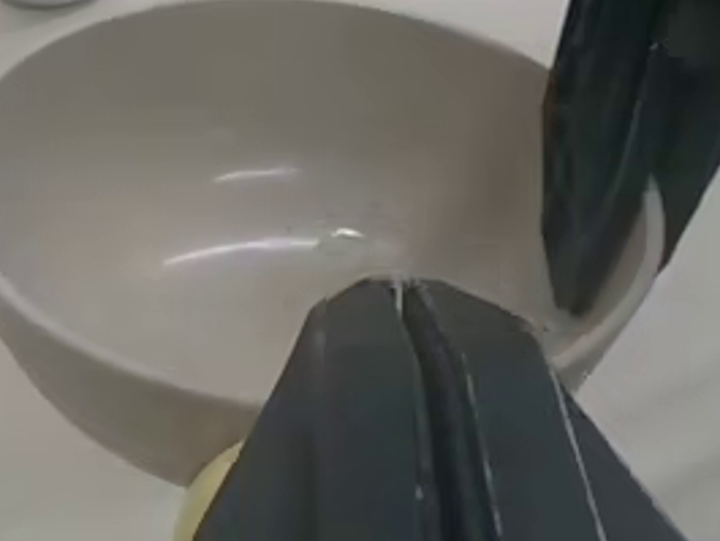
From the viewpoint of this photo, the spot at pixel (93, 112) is 22.1 centimetres away.
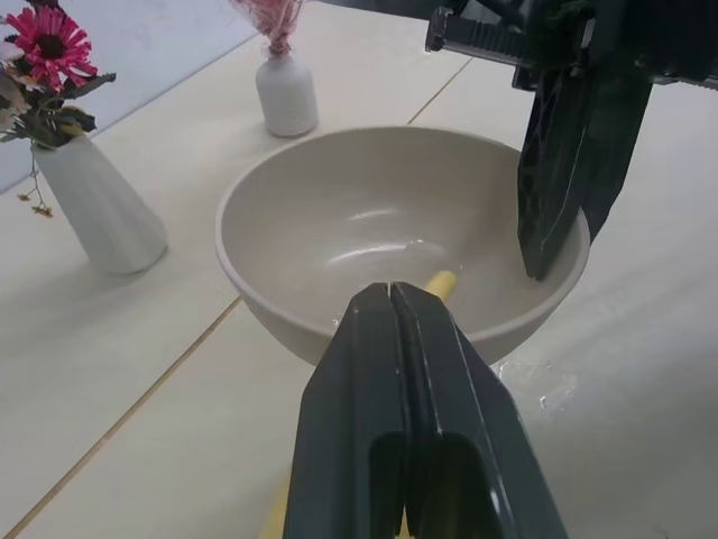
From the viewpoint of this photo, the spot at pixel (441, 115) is 53.7 centimetres away.
